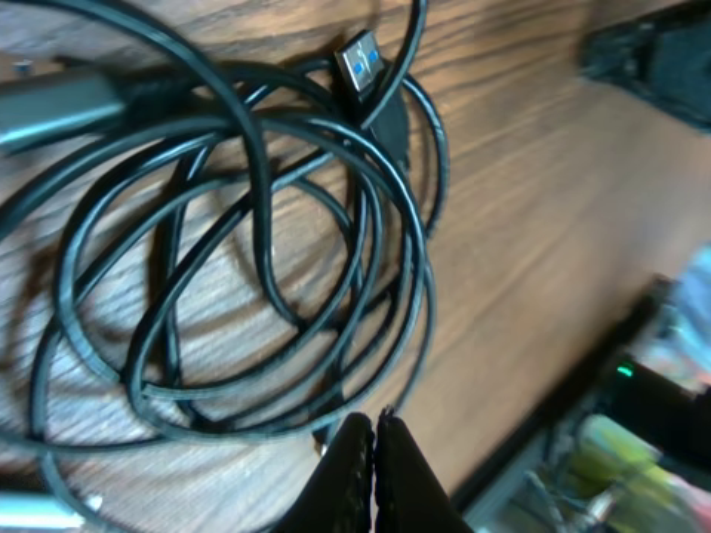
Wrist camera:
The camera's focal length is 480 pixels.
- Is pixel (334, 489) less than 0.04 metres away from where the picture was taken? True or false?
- false
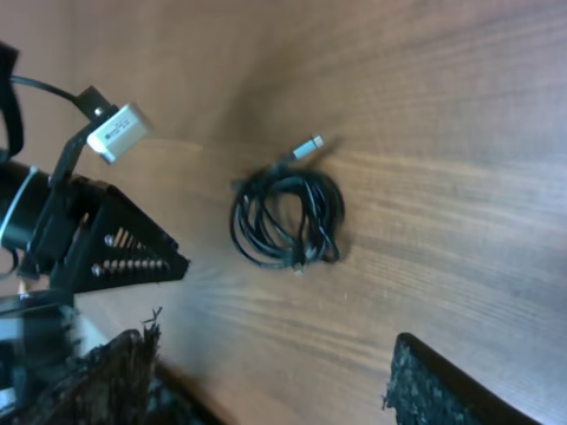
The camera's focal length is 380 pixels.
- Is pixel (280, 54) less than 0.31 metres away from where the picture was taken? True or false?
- false
